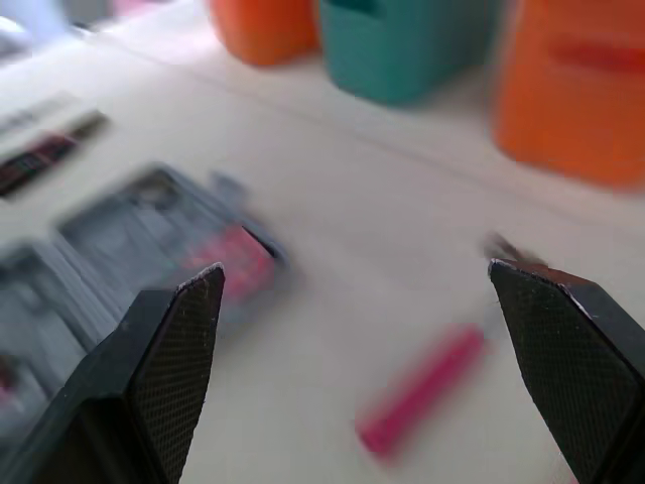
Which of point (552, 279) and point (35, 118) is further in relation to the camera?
point (35, 118)

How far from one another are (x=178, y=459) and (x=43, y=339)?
0.261 meters

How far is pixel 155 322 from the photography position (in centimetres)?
6.6

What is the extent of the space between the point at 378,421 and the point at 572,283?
0.572 feet

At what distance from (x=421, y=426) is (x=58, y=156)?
443 mm

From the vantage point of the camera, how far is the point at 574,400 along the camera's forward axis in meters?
0.069

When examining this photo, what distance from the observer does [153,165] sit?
0.384 m

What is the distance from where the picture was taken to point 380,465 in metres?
0.206

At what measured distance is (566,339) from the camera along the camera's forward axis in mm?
71

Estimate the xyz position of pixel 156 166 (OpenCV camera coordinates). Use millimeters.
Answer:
(-157, -70, 382)

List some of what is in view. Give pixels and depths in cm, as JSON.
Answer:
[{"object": "hammer", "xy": [423, 388], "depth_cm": 22.9}]

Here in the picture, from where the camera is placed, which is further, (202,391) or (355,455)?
(355,455)

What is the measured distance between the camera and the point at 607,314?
66mm

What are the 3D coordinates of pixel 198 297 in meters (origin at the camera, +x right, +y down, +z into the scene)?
(-0.026, 0.012, 0.083)

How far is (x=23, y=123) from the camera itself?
486mm

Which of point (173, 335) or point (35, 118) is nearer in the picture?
point (173, 335)

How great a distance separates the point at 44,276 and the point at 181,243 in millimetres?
106

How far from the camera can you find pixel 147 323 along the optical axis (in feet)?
0.218
